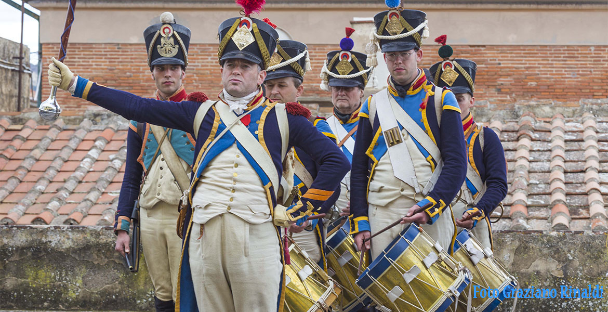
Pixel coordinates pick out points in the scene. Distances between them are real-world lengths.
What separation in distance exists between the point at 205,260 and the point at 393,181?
221 cm

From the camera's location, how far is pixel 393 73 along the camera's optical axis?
30.6ft

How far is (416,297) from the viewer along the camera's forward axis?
8.37 meters

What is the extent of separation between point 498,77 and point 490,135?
20841 mm

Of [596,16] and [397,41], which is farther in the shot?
[596,16]

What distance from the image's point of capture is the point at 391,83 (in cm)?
947

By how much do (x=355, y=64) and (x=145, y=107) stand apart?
15.9ft

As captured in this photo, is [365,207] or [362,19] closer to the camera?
[365,207]

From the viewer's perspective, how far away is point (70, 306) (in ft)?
45.7

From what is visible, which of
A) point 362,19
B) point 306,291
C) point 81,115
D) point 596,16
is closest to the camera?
point 306,291

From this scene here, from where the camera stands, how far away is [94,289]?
13.9 meters

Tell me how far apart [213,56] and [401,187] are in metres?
23.6

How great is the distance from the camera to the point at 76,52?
32.5 m

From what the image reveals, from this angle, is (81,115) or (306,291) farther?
(81,115)

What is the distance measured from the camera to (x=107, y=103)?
7090mm

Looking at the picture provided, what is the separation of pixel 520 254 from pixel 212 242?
21.9ft

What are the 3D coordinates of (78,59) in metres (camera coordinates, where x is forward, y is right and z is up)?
(32.47, -5.15, 2.22)

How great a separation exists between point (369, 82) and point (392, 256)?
1169cm

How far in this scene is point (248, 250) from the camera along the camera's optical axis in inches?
280

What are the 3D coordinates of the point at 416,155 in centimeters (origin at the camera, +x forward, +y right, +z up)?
(905, 72, 0)

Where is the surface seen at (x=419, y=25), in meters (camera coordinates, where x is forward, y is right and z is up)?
(9.28, 0.75, 0.85)

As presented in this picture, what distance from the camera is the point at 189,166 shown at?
9.48m

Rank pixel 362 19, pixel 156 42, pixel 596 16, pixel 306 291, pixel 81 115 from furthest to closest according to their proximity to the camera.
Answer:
pixel 596 16, pixel 362 19, pixel 81 115, pixel 156 42, pixel 306 291
